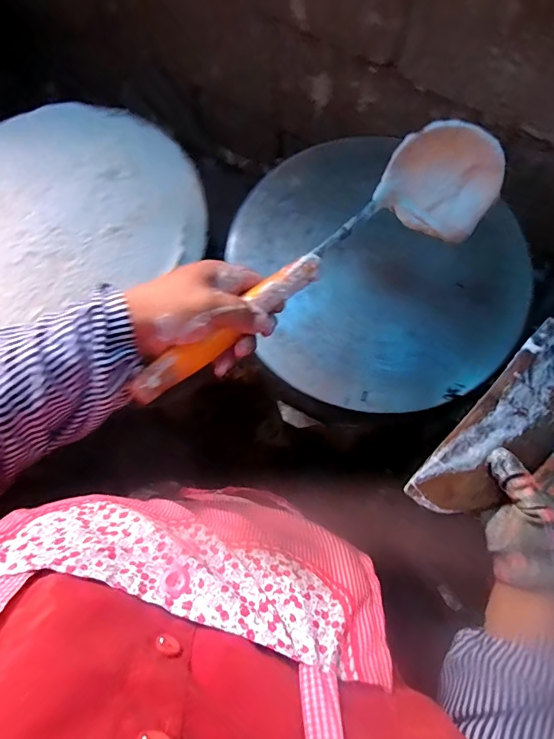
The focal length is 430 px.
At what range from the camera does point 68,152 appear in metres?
0.56

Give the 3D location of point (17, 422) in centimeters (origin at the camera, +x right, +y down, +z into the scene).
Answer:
(-17.3, 3.5, 28.3)

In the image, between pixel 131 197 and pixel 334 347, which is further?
pixel 131 197

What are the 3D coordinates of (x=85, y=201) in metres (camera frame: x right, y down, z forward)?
(-0.244, -0.213, 0.540)

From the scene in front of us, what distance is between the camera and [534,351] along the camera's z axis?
350mm

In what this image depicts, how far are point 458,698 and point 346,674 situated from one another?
188 mm

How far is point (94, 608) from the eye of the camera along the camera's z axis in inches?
7.93

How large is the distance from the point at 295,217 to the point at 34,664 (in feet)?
1.70

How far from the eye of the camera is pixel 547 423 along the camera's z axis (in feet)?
1.16

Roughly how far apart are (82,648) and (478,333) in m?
0.48

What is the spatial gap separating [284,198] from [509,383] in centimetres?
36.3

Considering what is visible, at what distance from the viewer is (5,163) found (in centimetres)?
56.2

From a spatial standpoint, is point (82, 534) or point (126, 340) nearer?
point (82, 534)

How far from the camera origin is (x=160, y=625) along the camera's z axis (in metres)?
0.21

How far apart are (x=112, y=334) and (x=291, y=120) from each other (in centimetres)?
68.8

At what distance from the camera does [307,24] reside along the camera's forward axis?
0.64 metres

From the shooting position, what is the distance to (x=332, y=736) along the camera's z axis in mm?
181

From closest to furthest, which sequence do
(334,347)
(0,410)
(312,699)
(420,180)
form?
(312,699) → (0,410) → (420,180) → (334,347)

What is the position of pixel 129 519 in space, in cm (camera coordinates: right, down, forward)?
(-9.2, 9.3, 26.4)

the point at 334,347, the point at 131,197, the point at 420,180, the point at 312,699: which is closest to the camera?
the point at 312,699

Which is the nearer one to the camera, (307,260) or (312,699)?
(312,699)

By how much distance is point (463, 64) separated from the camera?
22.51 inches

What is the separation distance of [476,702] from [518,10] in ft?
2.28
